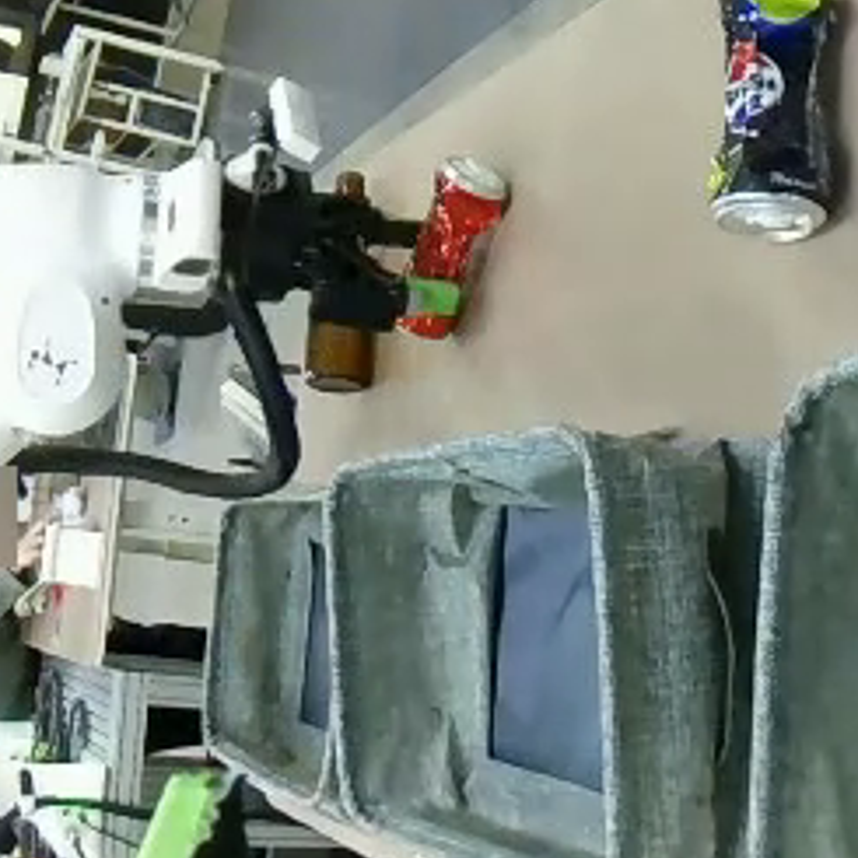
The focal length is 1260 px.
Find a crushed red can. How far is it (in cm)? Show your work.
Pixel: (467, 190)
Opposite edges: (423, 333), (479, 167)
Size in pixels = √((479 - 423)² + (333 - 167)²) = 175 px
Physical size ≈ 12.6 cm
Distance = focal length × physical size / size in pixels = 1260 × 12.6 / 175 = 90.7 cm
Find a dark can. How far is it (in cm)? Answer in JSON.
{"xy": [772, 190], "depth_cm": 55.8}
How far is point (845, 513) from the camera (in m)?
0.474
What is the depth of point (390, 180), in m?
1.072
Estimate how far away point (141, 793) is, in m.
2.322
